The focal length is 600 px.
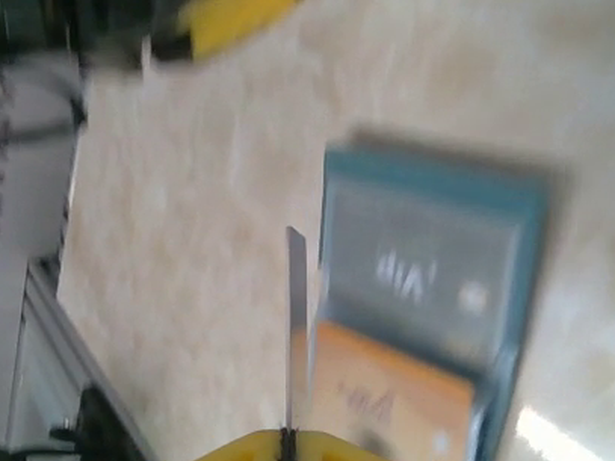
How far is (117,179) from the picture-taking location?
0.47 m

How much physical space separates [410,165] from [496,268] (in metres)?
0.06

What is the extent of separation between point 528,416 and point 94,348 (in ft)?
1.33

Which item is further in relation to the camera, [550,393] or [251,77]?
[251,77]

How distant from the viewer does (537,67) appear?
0.21 metres

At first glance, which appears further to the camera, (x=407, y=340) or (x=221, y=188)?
(x=221, y=188)

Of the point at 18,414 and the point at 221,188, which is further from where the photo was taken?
the point at 18,414

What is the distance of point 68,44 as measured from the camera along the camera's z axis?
0.18 m

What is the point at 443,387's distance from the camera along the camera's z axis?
0.22m

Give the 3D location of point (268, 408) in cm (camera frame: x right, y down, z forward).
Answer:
(-2.2, 9.8, 32.4)

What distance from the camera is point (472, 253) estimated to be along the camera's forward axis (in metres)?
0.22

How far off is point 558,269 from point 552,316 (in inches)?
0.63

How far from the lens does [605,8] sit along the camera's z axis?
19.0 centimetres

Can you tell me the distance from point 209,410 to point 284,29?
23.1 centimetres

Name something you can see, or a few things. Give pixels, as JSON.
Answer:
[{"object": "thin pale card", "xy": [295, 309]}]

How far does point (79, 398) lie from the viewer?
541 millimetres

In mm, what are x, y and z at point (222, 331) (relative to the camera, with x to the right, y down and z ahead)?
(-51, 61, 358)

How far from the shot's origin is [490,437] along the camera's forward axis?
21.7cm
